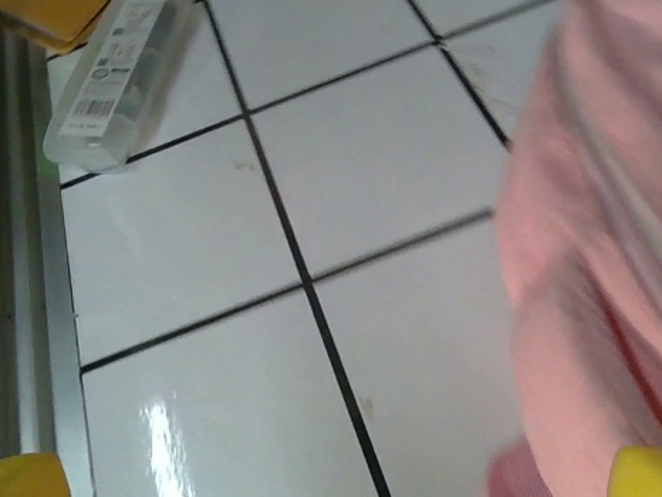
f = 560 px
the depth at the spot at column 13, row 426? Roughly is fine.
From the lens, the spot at column 13, row 426 is about 22 centimeters away.
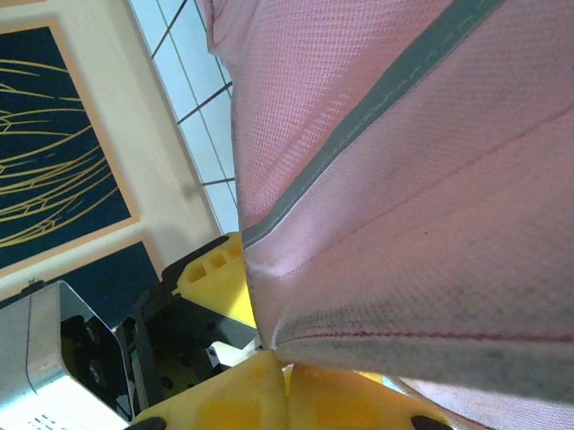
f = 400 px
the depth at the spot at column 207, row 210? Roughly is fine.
From the lens, the spot at column 207, row 210 is about 66 centimeters away.
